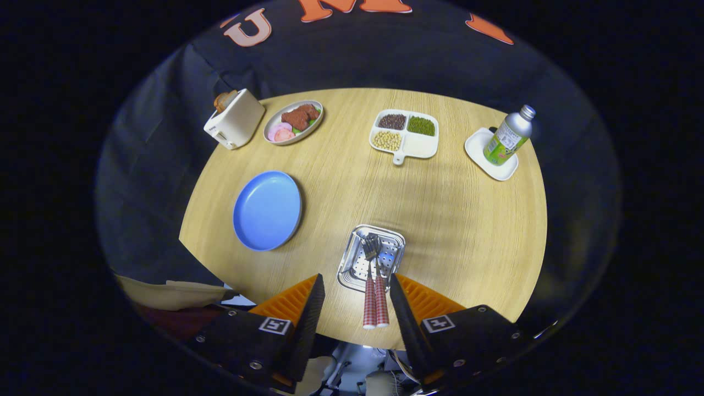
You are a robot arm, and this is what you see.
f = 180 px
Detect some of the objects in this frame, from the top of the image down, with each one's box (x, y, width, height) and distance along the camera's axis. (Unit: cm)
- white divided plate: [369, 109, 70, 57]; 36.0 cm
- brown meat: [281, 109, 29, 22]; 44.3 cm
- white divided plate: [464, 128, 55, 53]; 33.7 cm
- blue plate: [233, 171, 68, 80]; 38.8 cm
- metal strainer tray: [337, 224, 68, 69]; 30.0 cm

